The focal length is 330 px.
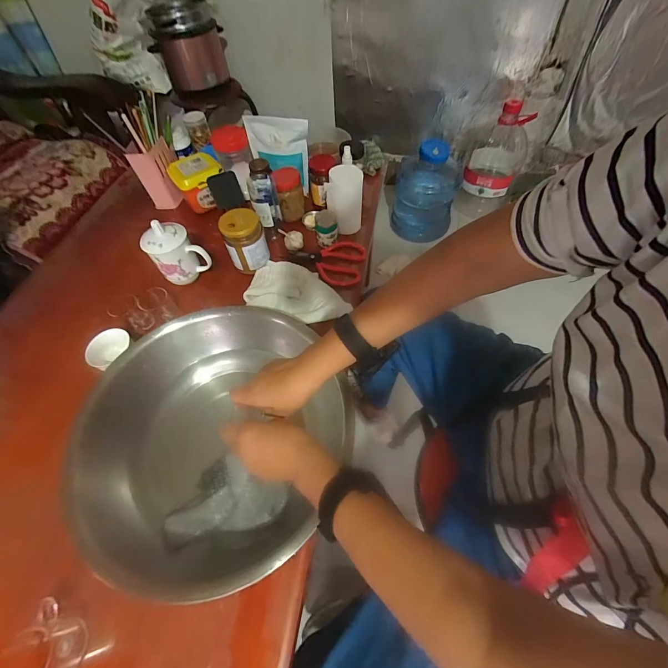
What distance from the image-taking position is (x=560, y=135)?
4.285 feet

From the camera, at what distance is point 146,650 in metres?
0.398

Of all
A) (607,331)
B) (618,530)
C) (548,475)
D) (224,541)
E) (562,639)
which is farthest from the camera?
(224,541)

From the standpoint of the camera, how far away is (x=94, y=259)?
0.767 meters

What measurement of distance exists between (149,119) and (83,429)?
2.073ft

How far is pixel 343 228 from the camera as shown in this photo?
746 mm

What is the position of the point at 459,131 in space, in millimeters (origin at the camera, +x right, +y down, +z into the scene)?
(536, -866, 1397)

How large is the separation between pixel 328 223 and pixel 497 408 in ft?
1.624

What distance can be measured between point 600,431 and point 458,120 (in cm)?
153.0

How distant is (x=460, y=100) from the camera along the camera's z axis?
1319mm

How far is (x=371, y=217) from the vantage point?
0.795 metres

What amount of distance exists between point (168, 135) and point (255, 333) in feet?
1.971

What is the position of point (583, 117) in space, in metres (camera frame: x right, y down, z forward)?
(0.962, -0.835, 1.258)

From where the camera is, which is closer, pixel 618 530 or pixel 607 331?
pixel 618 530

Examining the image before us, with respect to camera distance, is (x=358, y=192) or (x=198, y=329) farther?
(x=358, y=192)

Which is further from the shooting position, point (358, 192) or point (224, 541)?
point (358, 192)

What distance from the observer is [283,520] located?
43.8 cm

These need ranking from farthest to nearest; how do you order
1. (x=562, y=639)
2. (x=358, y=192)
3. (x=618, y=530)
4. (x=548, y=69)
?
(x=548, y=69) → (x=358, y=192) → (x=618, y=530) → (x=562, y=639)

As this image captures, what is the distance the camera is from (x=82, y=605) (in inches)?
16.69

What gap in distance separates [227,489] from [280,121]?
72.9cm

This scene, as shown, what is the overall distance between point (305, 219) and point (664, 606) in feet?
2.532

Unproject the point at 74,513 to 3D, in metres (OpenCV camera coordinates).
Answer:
(-0.306, 0.211, 0.384)

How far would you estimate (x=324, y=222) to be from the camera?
69.9cm
